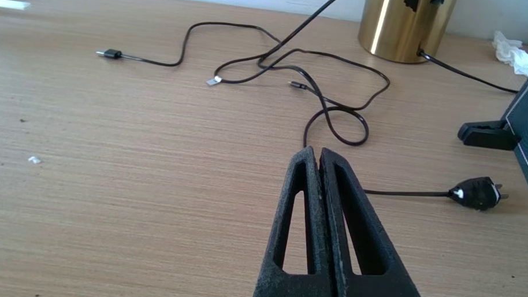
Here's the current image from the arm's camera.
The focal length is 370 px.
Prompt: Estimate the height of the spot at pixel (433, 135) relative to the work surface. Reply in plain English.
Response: Its height is 0.0 centimeters.

